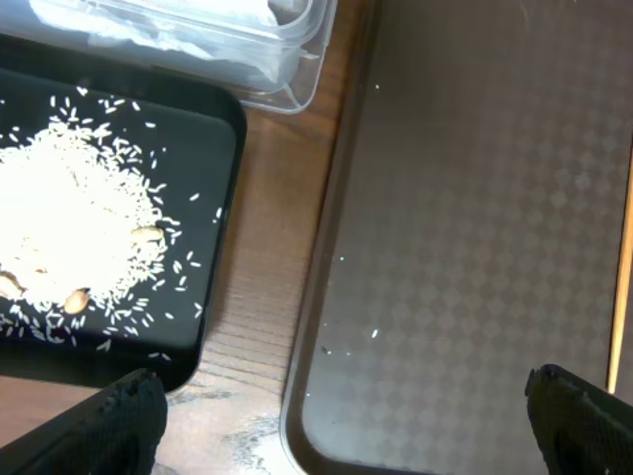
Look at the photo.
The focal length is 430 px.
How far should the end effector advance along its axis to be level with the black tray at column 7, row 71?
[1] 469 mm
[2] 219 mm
2
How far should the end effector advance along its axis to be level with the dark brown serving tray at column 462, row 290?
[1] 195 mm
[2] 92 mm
1
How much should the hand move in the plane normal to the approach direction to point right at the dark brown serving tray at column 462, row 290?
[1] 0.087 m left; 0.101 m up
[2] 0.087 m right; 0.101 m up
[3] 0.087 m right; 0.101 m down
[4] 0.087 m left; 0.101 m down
3
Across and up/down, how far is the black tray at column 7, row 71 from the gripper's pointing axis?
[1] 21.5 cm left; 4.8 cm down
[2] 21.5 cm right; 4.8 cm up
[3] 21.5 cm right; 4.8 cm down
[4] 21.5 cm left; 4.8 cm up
4
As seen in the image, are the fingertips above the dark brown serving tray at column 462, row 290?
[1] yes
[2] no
2
